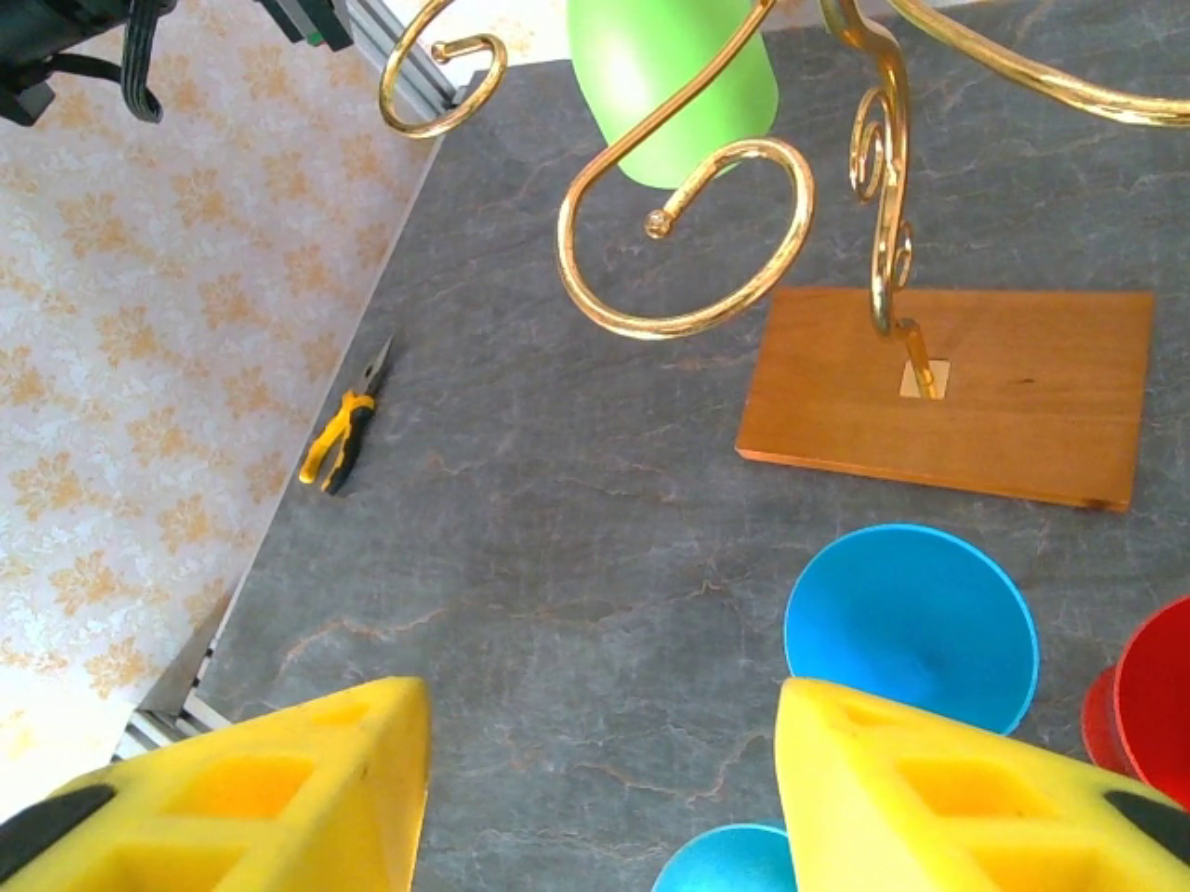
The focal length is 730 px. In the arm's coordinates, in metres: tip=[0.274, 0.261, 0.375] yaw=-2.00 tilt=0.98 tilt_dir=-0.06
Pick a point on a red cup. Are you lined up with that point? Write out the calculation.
Red cup: pixel (1138, 705)
Going straight down, the gripper lands at: (935, 757)
Offset right in the picture ≈ 0.080 m
Offset up in the picture ≈ 0.012 m
Picture right, in the arm's axes = (cos(yaw), sin(yaw)) = (cos(-2.00), sin(-2.00)) = (-0.416, -0.909)
Picture up, in the arm's axes = (-sin(yaw), cos(yaw)) = (0.909, -0.416)
Move = offset right × picture right + offset up × picture up = 0.080 × (-0.416, -0.909) + 0.012 × (0.909, -0.416) = (-0.022, -0.078) m
New position = tip + move = (0.274, 0.261) + (-0.022, -0.078) = (0.252, 0.183) m
Length of the move = √((-0.022)² + (-0.078)²) = 0.081 m
Lined up (within 0.02 m)? 0.081 ≥ 0.02, so no
